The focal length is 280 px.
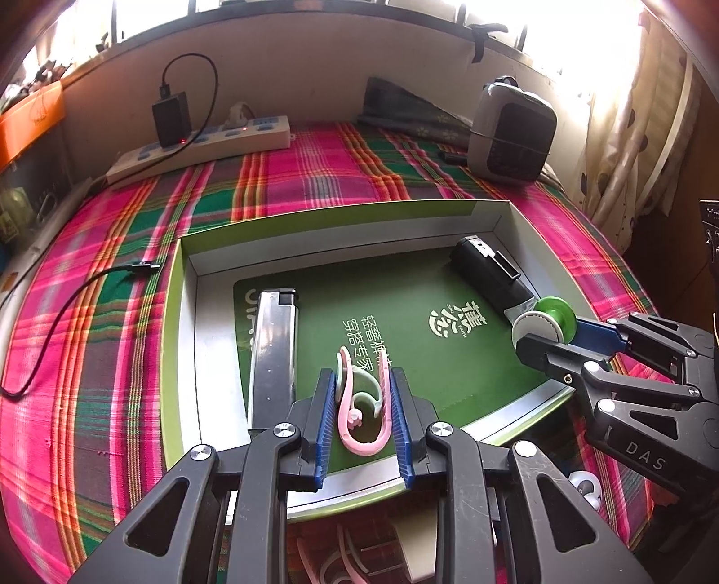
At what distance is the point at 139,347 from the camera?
12.5 centimetres

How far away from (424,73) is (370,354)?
17.47 inches

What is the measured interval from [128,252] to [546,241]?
0.395 meters

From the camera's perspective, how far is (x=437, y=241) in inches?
7.72

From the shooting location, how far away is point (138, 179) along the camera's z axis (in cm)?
23.6

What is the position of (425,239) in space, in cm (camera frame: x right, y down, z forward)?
(4.8, -4.8, 19.3)

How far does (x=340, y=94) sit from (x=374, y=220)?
31.5 centimetres

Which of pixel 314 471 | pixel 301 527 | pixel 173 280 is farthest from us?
pixel 173 280

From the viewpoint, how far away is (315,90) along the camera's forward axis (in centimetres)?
31.8

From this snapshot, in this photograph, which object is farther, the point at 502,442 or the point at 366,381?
the point at 366,381

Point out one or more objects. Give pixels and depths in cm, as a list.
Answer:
- plaid cloth (314, 170): 25.4 cm
- white power strip (201, 149): 25.0 cm
- shallow box lid (180, 288): 12.6 cm
- black charger (169, 118): 21.6 cm
- silver lighter (273, 354): 12.5 cm
- pink hair clip (361, 404): 11.8 cm

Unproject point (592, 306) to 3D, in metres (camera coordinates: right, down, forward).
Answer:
(0.218, 0.000, 0.191)

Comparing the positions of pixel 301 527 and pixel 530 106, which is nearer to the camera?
pixel 301 527

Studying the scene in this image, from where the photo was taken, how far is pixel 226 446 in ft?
0.341

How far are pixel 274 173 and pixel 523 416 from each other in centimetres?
29.0

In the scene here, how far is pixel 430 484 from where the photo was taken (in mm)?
64

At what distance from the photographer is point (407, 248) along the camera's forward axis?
0.190 m

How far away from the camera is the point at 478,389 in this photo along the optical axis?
0.135 metres
